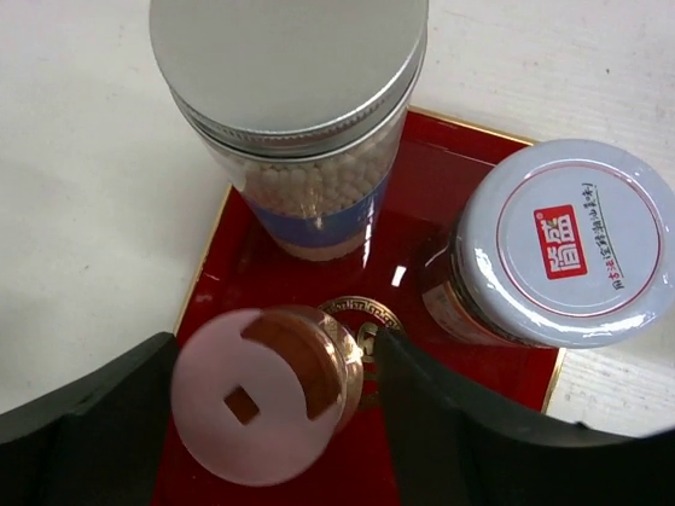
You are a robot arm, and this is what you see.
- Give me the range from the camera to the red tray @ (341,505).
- Roughly 0.223 meters.
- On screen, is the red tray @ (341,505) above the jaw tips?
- No.
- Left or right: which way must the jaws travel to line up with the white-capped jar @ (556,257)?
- Right, no doubt.
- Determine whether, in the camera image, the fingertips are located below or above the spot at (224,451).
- In the camera image, the fingertips are above the spot at (224,451).
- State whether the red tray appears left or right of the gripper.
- It's right for the red tray.
